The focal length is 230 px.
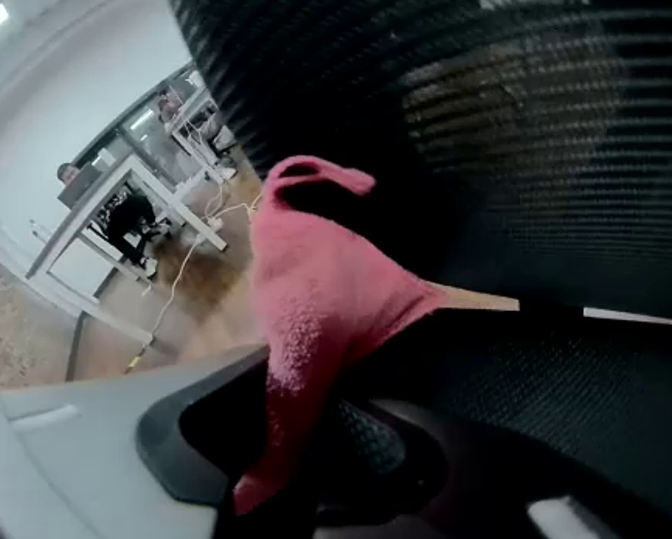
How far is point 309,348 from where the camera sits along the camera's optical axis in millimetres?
83

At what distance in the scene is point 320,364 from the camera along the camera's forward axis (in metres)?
0.09

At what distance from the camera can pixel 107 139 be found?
5.940 feet

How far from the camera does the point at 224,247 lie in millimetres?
1250

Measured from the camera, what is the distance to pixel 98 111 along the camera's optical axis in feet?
5.19

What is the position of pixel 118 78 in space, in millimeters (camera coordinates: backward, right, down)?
(-1551, -2668, -2349)

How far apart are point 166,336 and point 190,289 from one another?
0.29m

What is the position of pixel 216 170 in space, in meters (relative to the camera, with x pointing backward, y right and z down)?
(-2.100, -1.244, -1.034)

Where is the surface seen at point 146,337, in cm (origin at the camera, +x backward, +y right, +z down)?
(-104.7, -103.4, 42.1)

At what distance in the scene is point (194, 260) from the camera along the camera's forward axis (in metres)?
1.38

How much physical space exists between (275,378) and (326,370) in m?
0.02

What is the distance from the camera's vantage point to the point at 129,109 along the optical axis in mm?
1810

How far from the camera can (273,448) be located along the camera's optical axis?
8.3 centimetres

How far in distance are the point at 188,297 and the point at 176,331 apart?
0.21 m

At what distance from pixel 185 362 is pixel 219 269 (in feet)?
1.67

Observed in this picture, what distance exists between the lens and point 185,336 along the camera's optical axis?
38.24 inches
